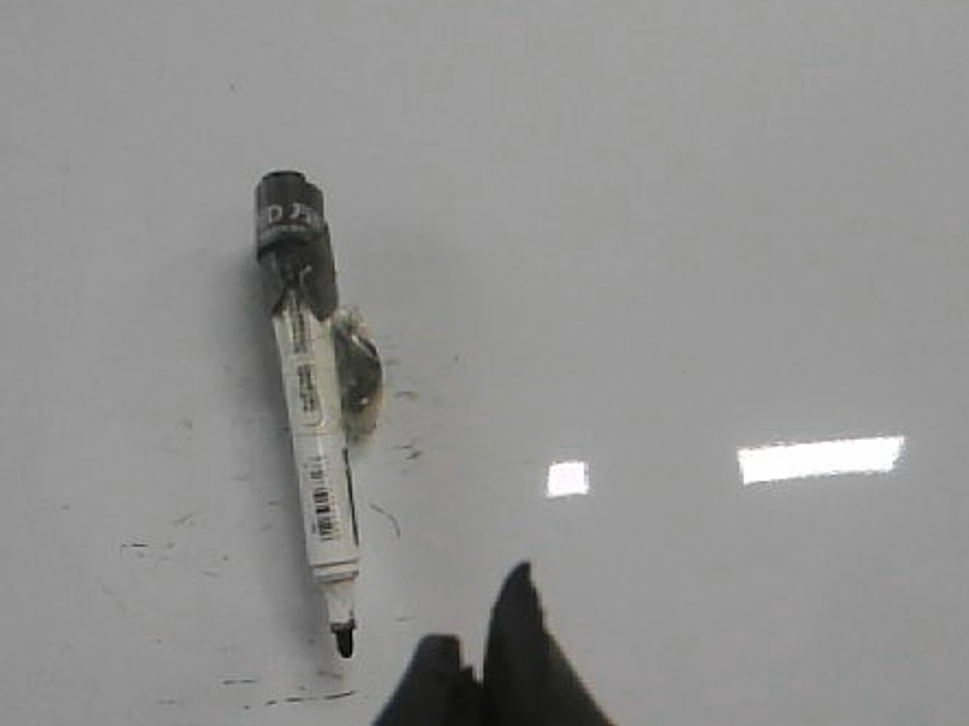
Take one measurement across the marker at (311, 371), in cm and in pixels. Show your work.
Actual size ≈ 13.6 cm
Opposite edges: (281, 171), (352, 645)
Size in the image = √((352 - 281)² + (645 - 171)²) = 479 px
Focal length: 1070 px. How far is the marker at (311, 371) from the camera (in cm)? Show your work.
Depth = focal length × actual size / size in the image = 1070 × 13.6 / 479 = 30.4 cm
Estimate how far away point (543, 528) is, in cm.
32.6
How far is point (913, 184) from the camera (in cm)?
33.5
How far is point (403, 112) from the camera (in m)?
0.339
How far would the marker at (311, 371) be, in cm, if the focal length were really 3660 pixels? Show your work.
Depth = focal length × actual size / size in the image = 3660 × 13.6 / 479 = 103.9 cm
